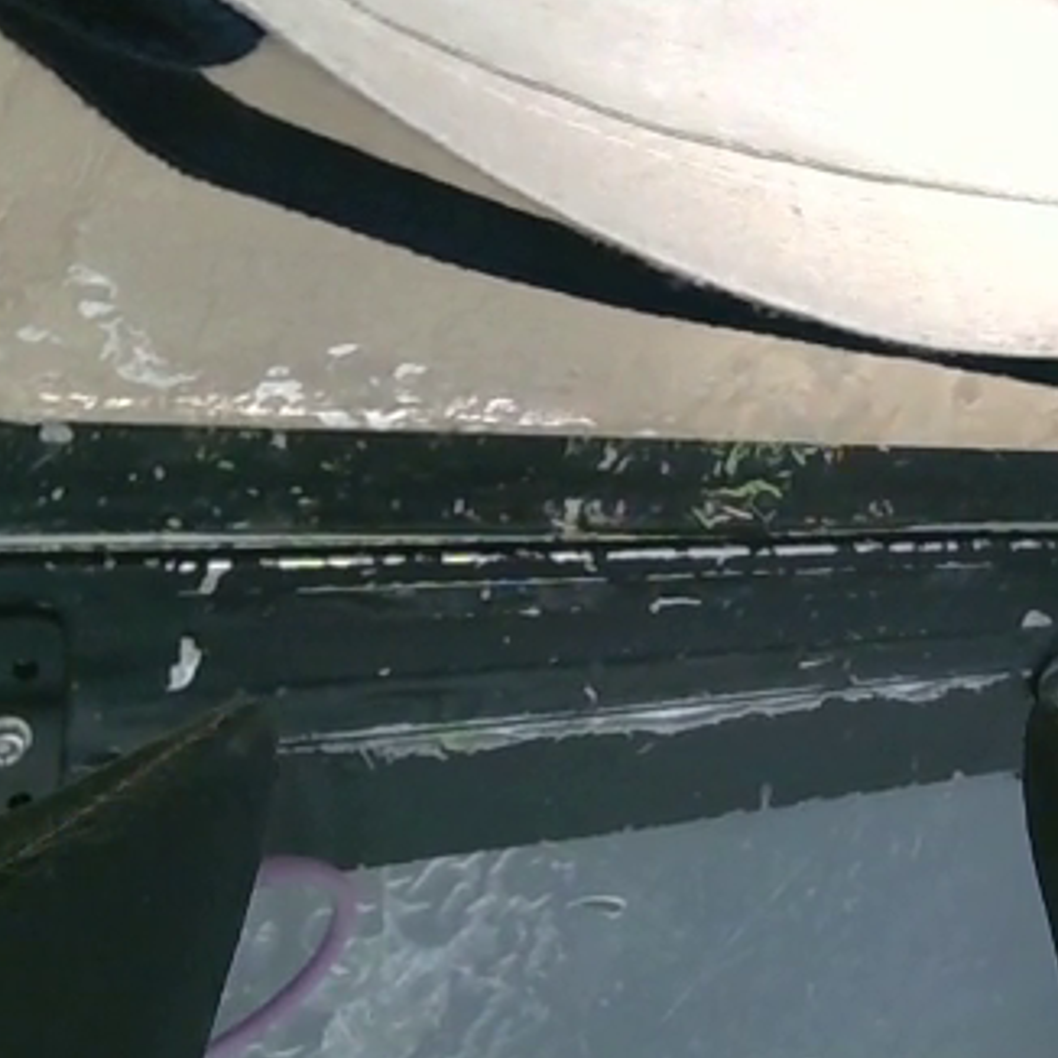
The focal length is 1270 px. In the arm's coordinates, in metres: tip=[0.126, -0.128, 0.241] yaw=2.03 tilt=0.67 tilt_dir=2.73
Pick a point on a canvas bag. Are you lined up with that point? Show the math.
Canvas bag: pixel (653, 30)
Spot straight below the gripper: (215, 292)
Gap right in the picture ~ 0.029 m
Gap up in the picture ~ 0.073 m
Picture right, in the arm's axes = (cos(yaw), sin(yaw)) = (cos(2.03), sin(2.03)) = (-0.443, 0.896)
Picture up, in the arm's axes = (-sin(yaw), cos(yaw)) = (-0.896, -0.443)
Move = gap right * picture right + gap up * picture up = 0.029 * (-0.443, 0.896) + 0.073 * (-0.896, -0.443) = (-0.078, -0.006) m
Goal = tip + move = (0.126, -0.128) + (-0.078, -0.006) = (0.048, -0.134) m
Distance to move = sqrt((-0.078)**2 + (-0.006)**2) = 0.078 m
Lined up (within 0.02 m)? 0.078 >= 0.02, so no
